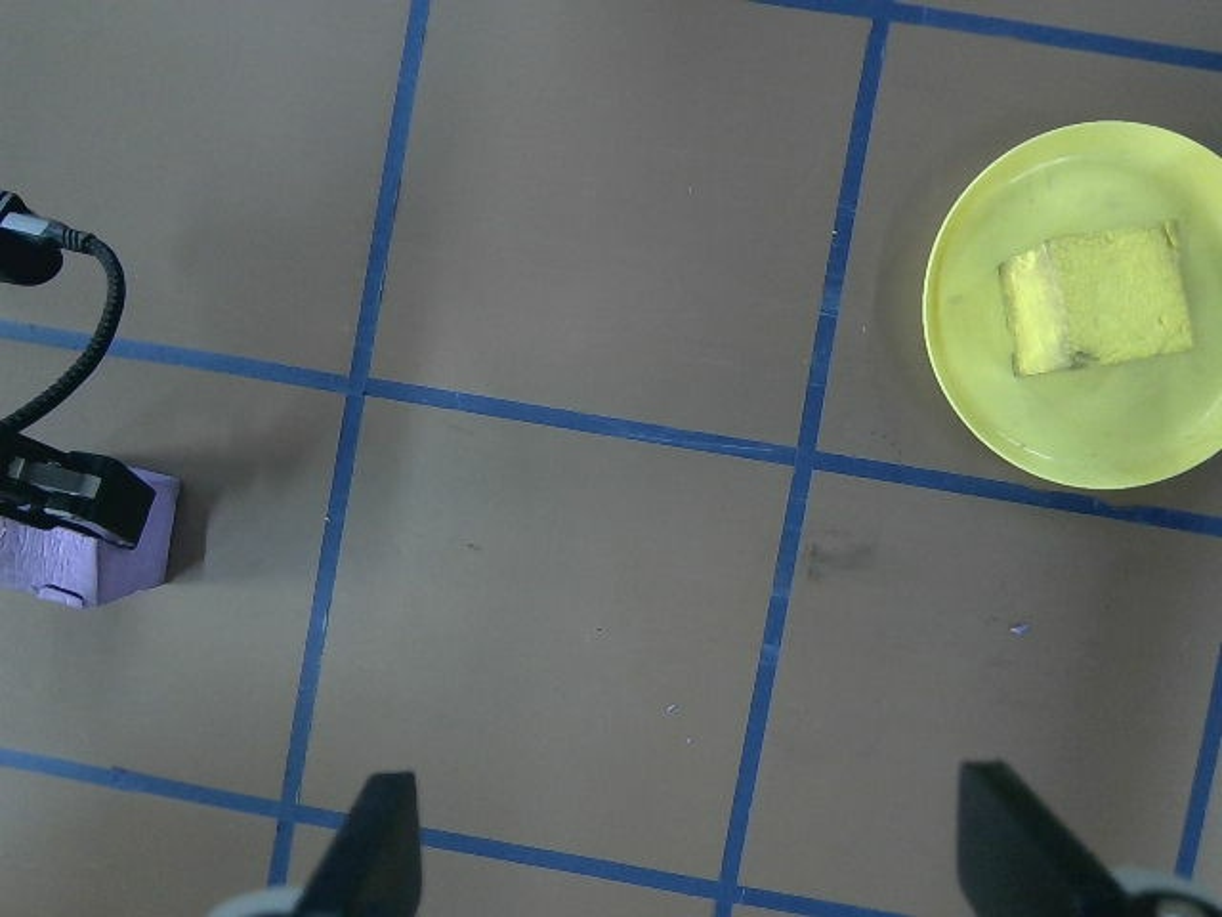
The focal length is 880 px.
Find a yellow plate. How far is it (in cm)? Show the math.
Location: (1127, 425)
Endpoints: (1073, 127), (1073, 484)
Apparent size = 484 - 127 = 357 px
Actual size ≈ 18.3 cm
Depth = focal length * actual size / apparent size = 880 * 18.3 / 357 = 45.1 cm
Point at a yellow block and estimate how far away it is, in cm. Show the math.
Location: (1096, 297)
Endpoints: (1086, 236), (1104, 364)
Apparent size = sqrt((1104 - 1086)^2 + (364 - 236)^2) = 129 px
Actual size ≈ 6.2 cm
Depth = focal length * actual size / apparent size = 880 * 6.2 / 129 = 42.3 cm
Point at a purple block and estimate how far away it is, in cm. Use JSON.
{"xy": [69, 568], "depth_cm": 43.2}
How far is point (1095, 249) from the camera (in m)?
0.419
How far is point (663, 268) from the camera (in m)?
0.473
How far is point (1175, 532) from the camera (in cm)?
46.6
